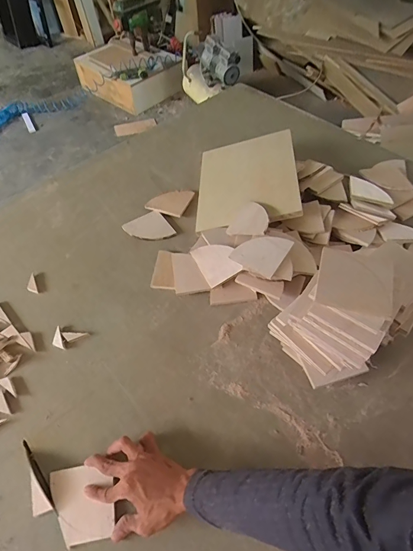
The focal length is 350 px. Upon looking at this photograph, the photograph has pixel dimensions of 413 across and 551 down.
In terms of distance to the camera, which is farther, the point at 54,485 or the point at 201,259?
the point at 201,259

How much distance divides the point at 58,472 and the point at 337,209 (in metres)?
0.762

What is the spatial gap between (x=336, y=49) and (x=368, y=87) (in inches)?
13.24

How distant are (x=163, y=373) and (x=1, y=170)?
215.6 cm

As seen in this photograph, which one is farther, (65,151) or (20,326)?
(65,151)

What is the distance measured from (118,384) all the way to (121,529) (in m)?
0.223

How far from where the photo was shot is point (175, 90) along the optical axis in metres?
2.625

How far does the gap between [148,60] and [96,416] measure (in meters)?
2.600

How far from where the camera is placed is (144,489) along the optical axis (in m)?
0.489

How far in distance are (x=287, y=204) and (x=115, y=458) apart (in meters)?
0.610

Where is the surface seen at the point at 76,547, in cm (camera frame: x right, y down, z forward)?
(-18.6, 38.8, 50.5)

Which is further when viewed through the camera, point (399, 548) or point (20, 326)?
point (20, 326)

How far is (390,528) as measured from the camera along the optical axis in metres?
0.298

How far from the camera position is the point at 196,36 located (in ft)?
7.965

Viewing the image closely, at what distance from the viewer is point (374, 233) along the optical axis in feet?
2.543

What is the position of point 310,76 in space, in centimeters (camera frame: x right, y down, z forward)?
(74.4, -142.3, 253.0)

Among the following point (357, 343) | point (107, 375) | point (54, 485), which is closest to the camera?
point (357, 343)

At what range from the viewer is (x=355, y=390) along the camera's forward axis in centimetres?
61.5

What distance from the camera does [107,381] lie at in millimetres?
656

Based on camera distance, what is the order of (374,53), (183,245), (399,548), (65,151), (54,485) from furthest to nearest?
(65,151)
(374,53)
(183,245)
(54,485)
(399,548)

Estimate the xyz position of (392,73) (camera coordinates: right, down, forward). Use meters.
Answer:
(1.060, -1.148, 2.011)

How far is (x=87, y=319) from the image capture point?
2.404ft

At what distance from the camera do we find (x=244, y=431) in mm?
594
